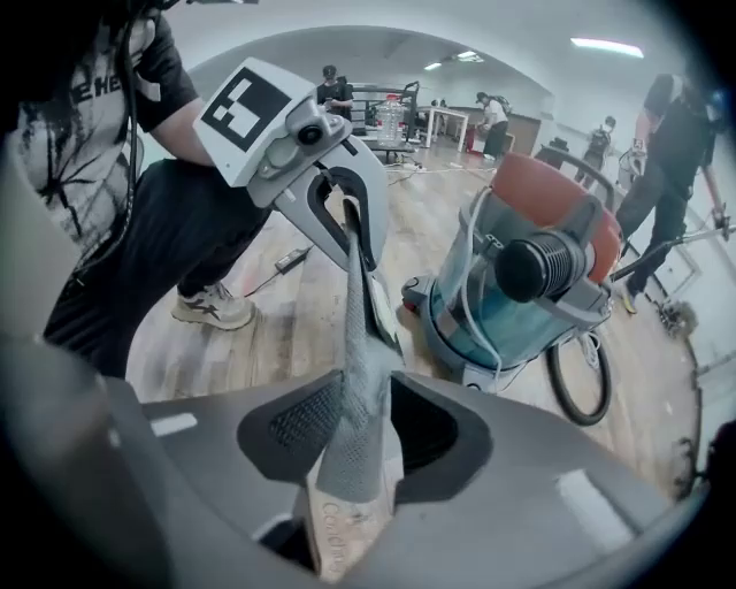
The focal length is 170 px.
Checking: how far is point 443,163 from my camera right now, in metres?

1.817

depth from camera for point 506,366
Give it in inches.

11.9

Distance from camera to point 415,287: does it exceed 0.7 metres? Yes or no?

no

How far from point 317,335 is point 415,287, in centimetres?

30.0

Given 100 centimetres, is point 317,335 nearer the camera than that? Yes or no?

yes

